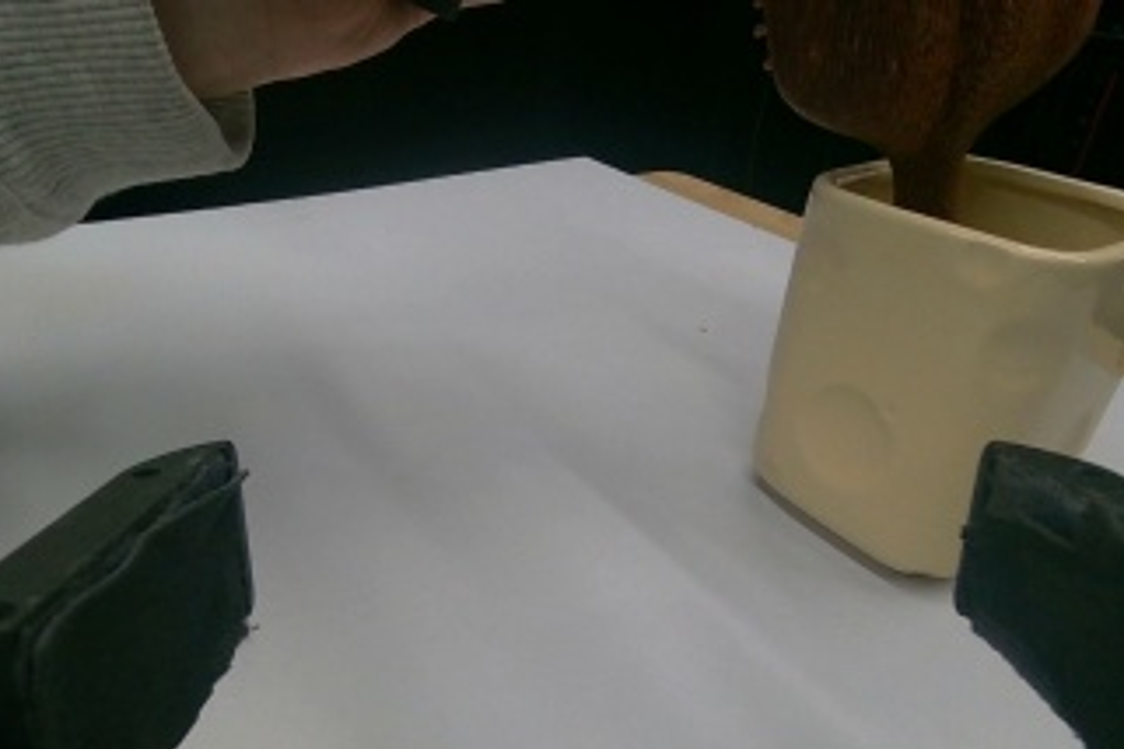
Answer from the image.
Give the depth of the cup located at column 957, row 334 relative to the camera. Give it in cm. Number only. 18.9
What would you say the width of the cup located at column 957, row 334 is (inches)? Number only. 3.8
